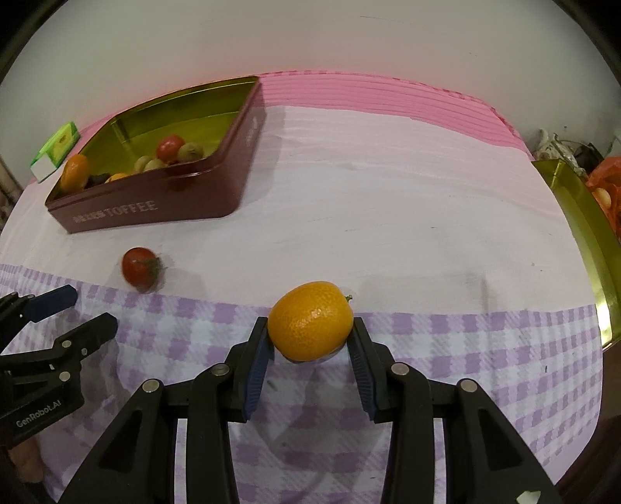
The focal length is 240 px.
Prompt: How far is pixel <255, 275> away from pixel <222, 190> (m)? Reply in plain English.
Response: From pixel <255, 275> to pixel <222, 190> it is 0.061 m.

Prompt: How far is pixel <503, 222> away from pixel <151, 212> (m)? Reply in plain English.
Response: From pixel <503, 222> to pixel <151, 212> it is 0.301 m.

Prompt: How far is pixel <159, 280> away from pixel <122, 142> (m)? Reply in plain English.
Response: From pixel <159, 280> to pixel <122, 142> it is 0.277 m.

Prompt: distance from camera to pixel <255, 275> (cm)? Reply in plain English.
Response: The camera is separated from pixel <255, 275> by 14.2 cm.

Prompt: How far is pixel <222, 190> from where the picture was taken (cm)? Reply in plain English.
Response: The camera is separated from pixel <222, 190> by 14.7 cm.

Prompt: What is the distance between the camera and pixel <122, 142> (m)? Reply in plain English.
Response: From the lens, pixel <122, 142> is about 0.240 m away.

